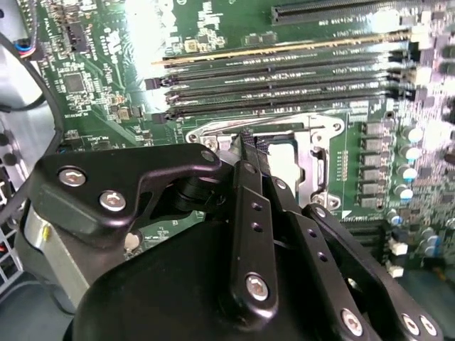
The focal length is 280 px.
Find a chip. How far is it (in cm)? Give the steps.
Pixel: (73, 82)
Endpoints: (64, 84), (83, 82)
Apparent size = sqrt((83 - 64)^2 + (84 - 82)^2) = 19 px
Physical size: about 1.3 cm
Depth = focal length * physical size / apparent size = 280 * 1.3 / 19 = 19.2 cm
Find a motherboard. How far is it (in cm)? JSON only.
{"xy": [343, 83], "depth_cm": 16.7}
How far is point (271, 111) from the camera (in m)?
0.18
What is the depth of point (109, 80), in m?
0.18
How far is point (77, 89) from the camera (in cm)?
18.7
